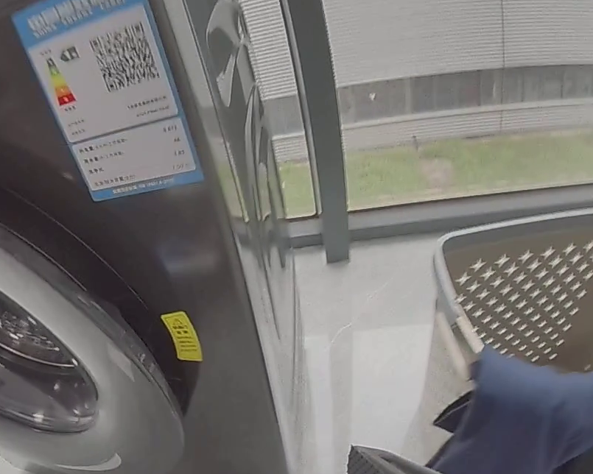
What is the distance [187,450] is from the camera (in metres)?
0.389

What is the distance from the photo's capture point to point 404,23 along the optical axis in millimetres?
870

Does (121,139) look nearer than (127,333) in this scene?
Yes

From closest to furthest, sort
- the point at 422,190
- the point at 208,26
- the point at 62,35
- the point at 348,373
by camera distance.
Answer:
the point at 62,35 → the point at 208,26 → the point at 348,373 → the point at 422,190

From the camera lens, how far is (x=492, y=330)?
645mm

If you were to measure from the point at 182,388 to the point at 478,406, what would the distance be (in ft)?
0.898

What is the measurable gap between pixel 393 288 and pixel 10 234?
35.17 inches

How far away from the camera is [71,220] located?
20.1 centimetres

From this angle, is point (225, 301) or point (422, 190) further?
point (422, 190)

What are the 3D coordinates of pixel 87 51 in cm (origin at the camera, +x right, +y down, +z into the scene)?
(-8.9, -8.8, 14.8)

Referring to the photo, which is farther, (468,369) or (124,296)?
(468,369)

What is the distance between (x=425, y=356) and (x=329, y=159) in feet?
1.516

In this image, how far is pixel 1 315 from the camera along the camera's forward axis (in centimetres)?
39.1

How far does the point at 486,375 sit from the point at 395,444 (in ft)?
1.234

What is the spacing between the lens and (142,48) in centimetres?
15.1

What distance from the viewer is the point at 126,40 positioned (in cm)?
14.8

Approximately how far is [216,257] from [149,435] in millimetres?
189

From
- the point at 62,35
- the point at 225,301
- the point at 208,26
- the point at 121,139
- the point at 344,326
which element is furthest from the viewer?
the point at 344,326

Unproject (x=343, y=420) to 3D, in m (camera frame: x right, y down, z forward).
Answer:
(0.102, 0.333, 0.688)

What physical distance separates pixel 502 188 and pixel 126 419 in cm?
117.8

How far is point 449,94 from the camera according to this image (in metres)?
0.976

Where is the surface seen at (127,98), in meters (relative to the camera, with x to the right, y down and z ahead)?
(-0.076, -0.067, 0.163)

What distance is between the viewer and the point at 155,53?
153mm
